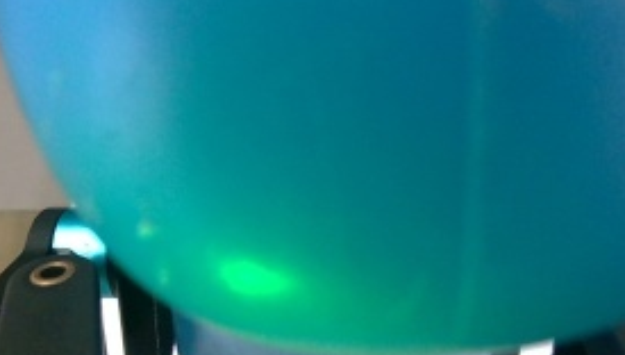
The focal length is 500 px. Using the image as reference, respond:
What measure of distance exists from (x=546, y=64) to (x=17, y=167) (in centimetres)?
117.0

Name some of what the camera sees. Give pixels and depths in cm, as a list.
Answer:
- bottle (362, 108): 4.6 cm

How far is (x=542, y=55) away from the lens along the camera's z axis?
4.6cm

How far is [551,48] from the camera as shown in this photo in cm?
4.6

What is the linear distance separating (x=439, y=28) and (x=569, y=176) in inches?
0.81

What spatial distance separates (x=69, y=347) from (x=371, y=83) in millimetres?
48

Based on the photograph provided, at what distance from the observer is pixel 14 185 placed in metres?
0.976

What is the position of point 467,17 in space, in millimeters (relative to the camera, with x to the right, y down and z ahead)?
(13, -14, 43)

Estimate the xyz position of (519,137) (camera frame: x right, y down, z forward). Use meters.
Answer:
(0.019, -0.004, 0.049)

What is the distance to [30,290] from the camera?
0.067m

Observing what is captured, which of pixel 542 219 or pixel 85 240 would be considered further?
pixel 85 240

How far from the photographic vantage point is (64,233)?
0.086 metres

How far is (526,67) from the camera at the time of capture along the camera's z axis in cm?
4.6

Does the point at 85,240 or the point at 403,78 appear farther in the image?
the point at 85,240

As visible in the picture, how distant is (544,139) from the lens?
0.049m

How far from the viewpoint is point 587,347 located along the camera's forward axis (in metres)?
0.072

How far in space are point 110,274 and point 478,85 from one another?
0.067 m
